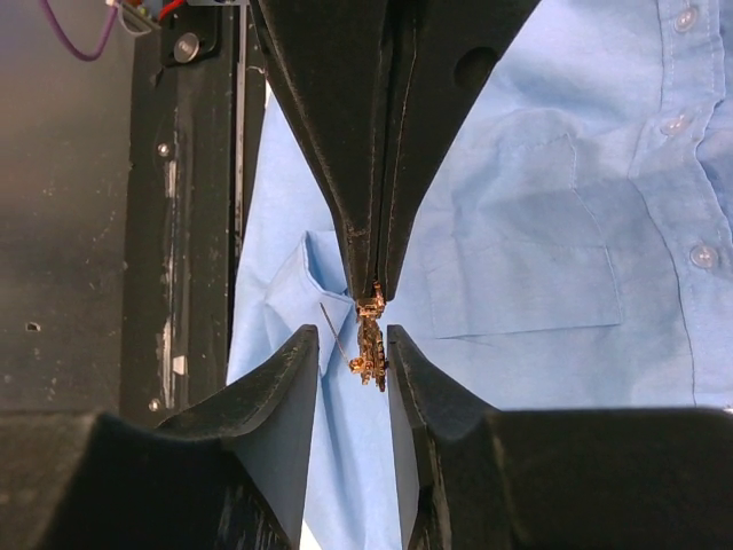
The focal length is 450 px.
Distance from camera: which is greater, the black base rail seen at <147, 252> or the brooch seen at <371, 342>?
The black base rail is further.
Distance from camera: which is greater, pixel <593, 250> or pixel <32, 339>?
Pixel <32, 339> is further.
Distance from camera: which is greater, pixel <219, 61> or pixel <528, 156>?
Pixel <219, 61> is further.
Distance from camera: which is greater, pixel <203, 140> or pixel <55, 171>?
Pixel <55, 171> is further.
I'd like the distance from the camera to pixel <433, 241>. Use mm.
Depth: 307 mm.
